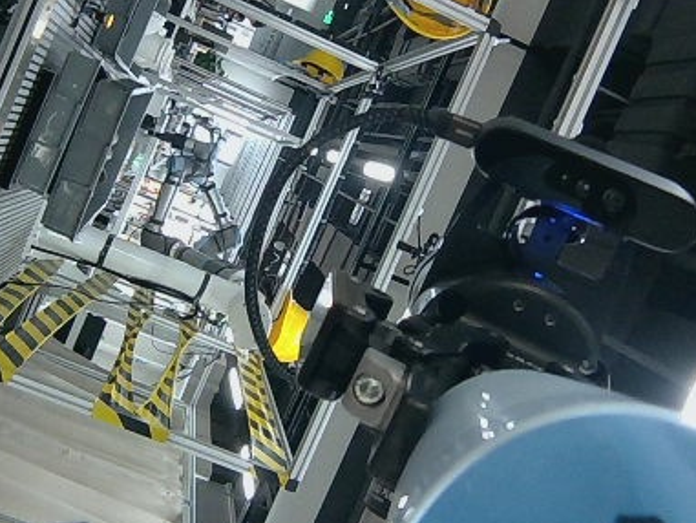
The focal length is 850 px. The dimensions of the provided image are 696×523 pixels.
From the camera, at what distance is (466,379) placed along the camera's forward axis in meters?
0.259

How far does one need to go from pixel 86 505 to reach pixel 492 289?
2795mm

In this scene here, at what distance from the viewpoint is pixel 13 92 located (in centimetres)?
173.7

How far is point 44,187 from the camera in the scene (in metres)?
1.946

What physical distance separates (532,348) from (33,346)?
1.977 m

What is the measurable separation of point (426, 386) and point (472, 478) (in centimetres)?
4.3

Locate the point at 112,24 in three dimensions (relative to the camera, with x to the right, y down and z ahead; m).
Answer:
(-0.640, -0.644, 2.244)

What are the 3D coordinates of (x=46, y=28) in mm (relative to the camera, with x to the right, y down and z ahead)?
(-661, -512, 1802)

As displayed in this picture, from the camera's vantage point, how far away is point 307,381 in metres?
0.248

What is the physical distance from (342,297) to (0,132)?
1.701 meters

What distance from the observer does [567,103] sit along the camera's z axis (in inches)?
51.16

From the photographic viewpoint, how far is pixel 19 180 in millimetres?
1923

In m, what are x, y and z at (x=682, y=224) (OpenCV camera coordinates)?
(0.122, -0.014, 0.320)

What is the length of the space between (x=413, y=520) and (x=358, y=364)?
0.061 metres

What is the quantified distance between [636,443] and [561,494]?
21 millimetres

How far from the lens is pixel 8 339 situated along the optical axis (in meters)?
2.051

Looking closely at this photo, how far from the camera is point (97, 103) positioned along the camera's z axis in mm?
1988

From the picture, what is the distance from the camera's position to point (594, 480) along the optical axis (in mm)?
196

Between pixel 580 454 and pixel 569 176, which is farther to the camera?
pixel 569 176

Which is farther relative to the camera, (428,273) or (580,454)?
(428,273)
